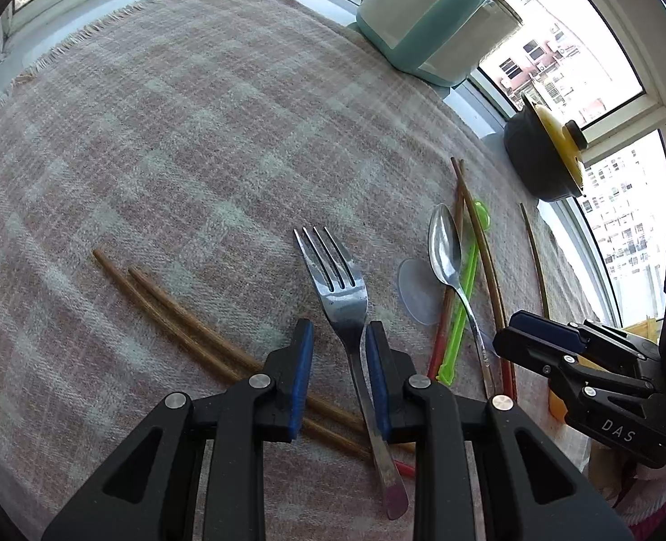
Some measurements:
The distance between the lens and the steel fork @ (336, 285) is 125 millimetres.
From where the picture was taken, the spot at (298, 485) is about 104 millimetres away.
For the spot at (350, 161) versus the plaid cloth @ (178, 154), closer to the camera is the plaid cloth @ (178, 154).
The straight-line distance between the plaid cloth @ (178, 154) and the steel fork @ (336, 285) is 104 millimetres.
From the lens, the spot at (508, 302) is about 212 millimetres away.
